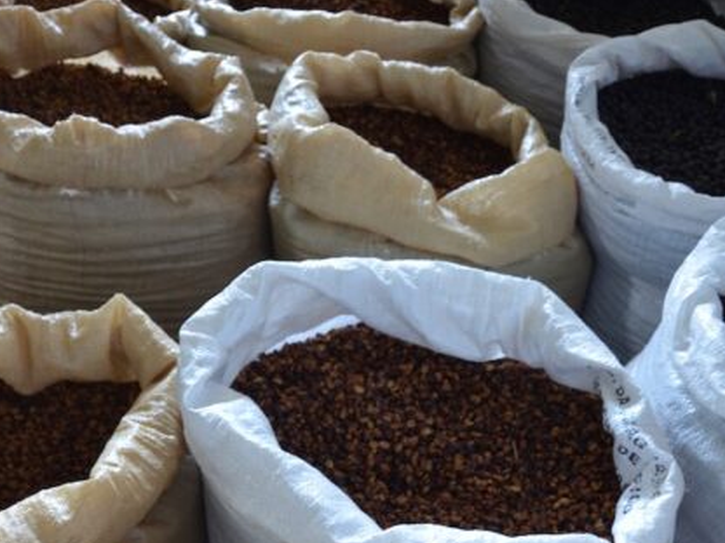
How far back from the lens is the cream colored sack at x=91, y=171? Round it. Its depth is about 2.5 m.
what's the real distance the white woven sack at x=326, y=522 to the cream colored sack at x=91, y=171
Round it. That's roughly 0.8 m.
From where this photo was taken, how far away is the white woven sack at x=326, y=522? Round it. Looks like 2.0 m.
